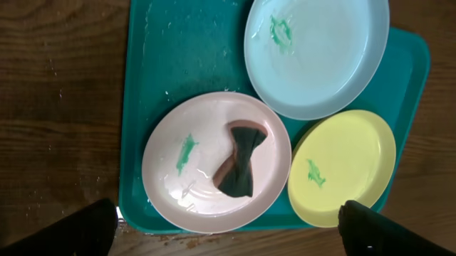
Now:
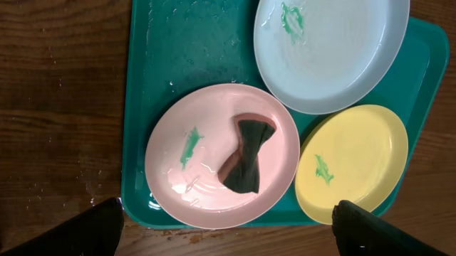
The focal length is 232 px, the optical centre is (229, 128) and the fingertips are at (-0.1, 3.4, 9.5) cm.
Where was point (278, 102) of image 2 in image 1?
[269, 108]
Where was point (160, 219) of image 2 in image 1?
[157, 224]
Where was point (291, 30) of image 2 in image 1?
[279, 41]
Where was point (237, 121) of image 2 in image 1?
[230, 128]
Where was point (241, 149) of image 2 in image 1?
[235, 154]
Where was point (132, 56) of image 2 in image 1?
[129, 67]
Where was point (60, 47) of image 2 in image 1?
[61, 59]
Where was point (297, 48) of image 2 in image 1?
[286, 58]
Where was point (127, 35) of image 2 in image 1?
[124, 48]
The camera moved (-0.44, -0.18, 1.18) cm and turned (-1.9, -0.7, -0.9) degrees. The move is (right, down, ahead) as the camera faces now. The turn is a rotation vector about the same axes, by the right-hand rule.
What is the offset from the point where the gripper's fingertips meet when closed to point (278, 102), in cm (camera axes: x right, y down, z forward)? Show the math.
Match in image 1: (269, 108)
Lens distortion: small
Without the rotation = (269, 108) rotated by (1.9, 0.7, 0.9) degrees = (272, 101)
Disparity in x = 272 - 278 = -6 px, too small to triangulate
Depth ≈ 26.3 cm
Right of the camera ≈ 5.6 cm
Down from the camera ≈ -3.1 cm
From the fingertips = (right, down, depth) - fingertips = (5.6, -3.1, 26.3) - (-0.1, 3.4, 9.5) = (5.7, -6.5, 16.8) cm
Would the fingertips close on that exact spot? no
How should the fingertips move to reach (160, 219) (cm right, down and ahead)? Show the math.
Match in image 1: (157, 224)
Lens distortion: small
Without the rotation = (157, 224) rotated by (1.9, 0.7, 0.9) degrees = (160, 214)
Disparity in y = 214 - 219 = -5 px, too small to triangulate
Depth ≈ 29.1 cm
Right of the camera = (x - centre x) * depth / focal length = (160 - 229) * 29.1 / 232 = -8.7 cm
Down from the camera = (y - centre y) * depth / focal length = (219 - 128) * 29.1 / 232 = 11.4 cm
From the fingertips = (right, down, depth) - fingertips = (-8.7, 11.4, 29.1) - (-0.1, 3.4, 9.5) = (-8.6, 8.0, 19.6) cm
Would the fingertips close on that exact spot? no
